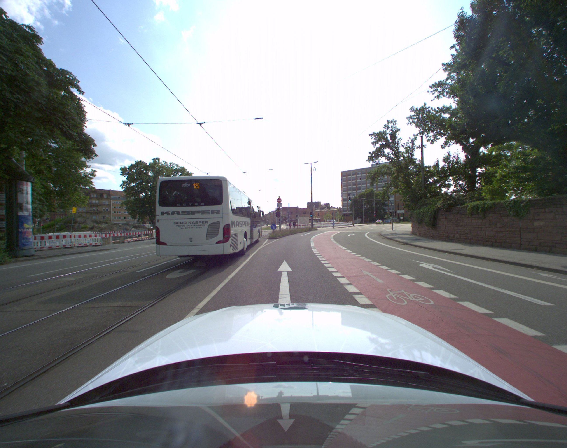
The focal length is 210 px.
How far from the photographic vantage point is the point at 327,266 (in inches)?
294

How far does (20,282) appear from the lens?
6.00 metres

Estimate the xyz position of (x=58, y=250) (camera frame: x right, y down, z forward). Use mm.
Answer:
(-16303, 1922, 15076)

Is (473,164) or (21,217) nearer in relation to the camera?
(21,217)

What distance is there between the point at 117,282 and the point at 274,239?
13.9 m

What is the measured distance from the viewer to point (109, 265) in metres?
8.18

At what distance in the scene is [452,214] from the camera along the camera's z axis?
14.7 m

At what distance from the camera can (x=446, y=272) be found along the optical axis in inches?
256

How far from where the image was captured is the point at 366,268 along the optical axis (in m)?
7.07

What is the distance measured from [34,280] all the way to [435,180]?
3749cm

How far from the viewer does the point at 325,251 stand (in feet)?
38.7

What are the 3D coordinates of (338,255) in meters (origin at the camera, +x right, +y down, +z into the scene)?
(2.41, 1.53, 10.00)

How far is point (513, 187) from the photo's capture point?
43.8 feet

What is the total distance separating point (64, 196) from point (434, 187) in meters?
49.8

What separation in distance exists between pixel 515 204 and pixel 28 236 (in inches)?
990

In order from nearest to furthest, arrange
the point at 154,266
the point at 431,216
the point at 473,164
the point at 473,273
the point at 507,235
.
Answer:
1. the point at 473,273
2. the point at 154,266
3. the point at 507,235
4. the point at 431,216
5. the point at 473,164

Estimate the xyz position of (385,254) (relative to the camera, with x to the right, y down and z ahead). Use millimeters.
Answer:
(4718, 1530, 10183)

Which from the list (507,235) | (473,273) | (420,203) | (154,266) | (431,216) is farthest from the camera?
(420,203)

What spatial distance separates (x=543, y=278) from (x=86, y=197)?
1822 inches

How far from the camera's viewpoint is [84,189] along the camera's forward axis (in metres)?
28.6

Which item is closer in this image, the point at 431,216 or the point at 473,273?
the point at 473,273

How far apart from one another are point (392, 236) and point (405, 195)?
8.85 meters

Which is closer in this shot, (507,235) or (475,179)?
(507,235)
